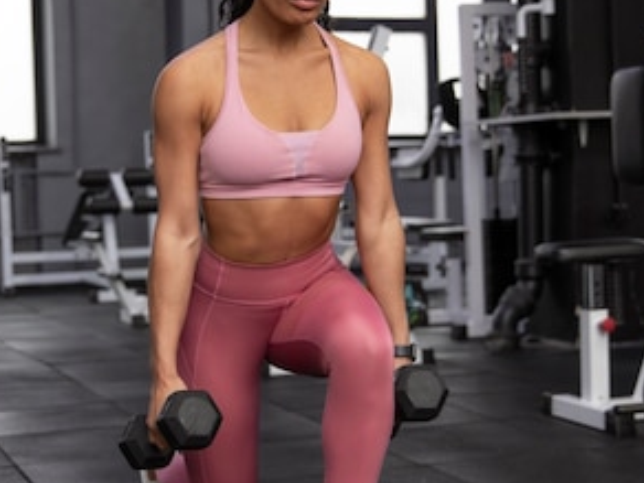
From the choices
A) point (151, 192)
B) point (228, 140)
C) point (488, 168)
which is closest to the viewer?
point (228, 140)

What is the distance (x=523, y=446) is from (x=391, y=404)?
1.48 m

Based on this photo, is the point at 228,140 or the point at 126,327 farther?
the point at 126,327

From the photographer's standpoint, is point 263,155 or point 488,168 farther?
point 488,168

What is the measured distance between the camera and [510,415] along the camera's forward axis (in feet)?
11.8

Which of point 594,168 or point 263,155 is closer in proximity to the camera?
point 263,155

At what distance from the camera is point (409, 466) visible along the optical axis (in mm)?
2992

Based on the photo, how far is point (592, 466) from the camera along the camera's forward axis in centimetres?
297

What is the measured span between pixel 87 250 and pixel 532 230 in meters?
3.01

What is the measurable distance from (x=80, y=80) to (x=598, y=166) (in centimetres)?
425

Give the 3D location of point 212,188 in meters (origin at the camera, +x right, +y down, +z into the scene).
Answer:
(-0.15, -0.07, 1.86)

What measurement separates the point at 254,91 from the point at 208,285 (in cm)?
29

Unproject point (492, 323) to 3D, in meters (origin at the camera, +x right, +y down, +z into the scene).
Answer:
(0.62, 0.30, 4.92)

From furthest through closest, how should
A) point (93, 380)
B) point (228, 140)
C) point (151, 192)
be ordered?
point (151, 192) > point (93, 380) > point (228, 140)

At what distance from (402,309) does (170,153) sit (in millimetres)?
391

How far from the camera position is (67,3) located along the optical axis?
8.14m

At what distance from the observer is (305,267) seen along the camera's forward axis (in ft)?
6.30

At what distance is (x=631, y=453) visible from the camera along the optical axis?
3091 millimetres

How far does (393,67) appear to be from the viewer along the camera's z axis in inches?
360

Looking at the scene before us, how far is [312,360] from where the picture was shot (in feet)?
6.26

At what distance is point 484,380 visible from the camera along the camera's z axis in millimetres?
4225

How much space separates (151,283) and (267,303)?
18 cm

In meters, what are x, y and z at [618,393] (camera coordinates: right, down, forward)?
(0.83, 0.43, 3.84)
